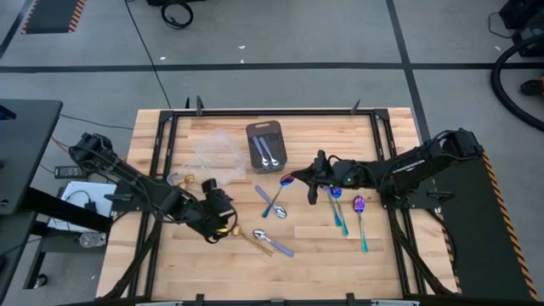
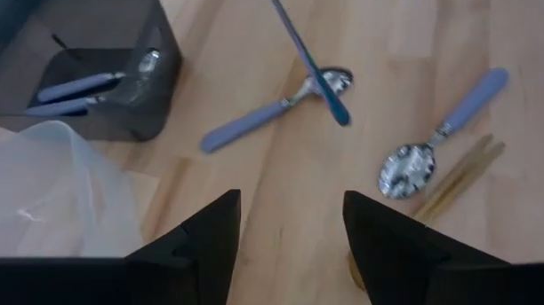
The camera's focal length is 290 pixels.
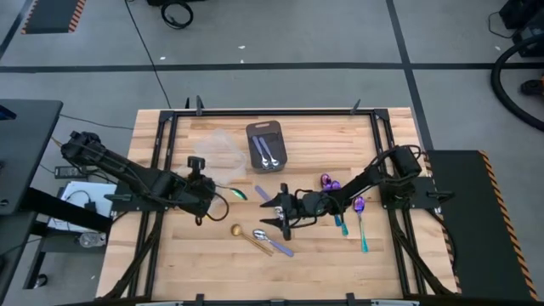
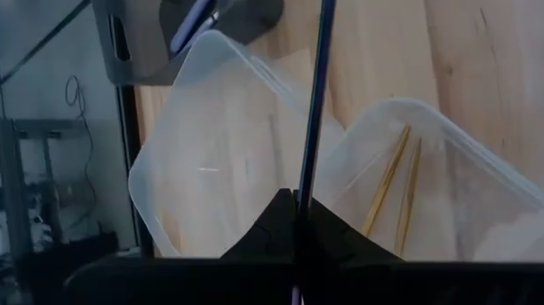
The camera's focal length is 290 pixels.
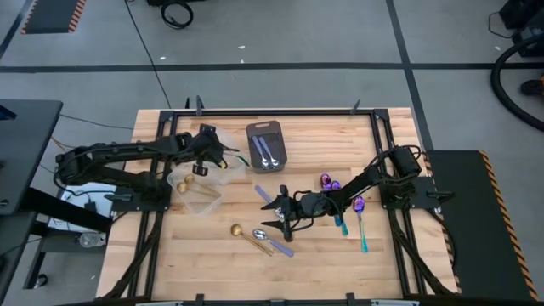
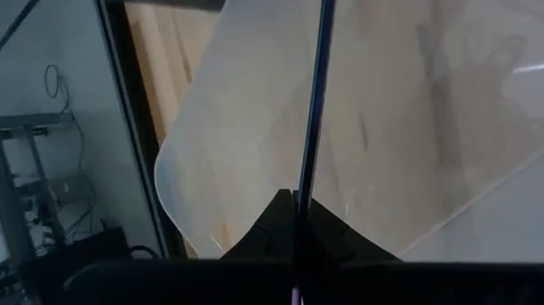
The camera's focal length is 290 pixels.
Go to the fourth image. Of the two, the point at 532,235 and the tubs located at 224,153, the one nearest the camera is the point at 532,235.
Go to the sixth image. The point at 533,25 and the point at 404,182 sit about 8.8 cm from each other.
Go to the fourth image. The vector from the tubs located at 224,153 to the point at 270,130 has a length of 6.8 cm.
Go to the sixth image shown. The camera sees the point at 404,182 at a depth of 16.1 cm.
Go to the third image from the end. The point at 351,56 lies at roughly 23.8 cm from the camera.
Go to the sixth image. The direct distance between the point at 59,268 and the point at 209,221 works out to 204.9 cm.
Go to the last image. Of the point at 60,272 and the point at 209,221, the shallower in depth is the point at 209,221.
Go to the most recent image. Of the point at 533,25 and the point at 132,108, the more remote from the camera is the point at 132,108.
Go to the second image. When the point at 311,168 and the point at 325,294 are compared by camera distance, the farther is the point at 311,168.
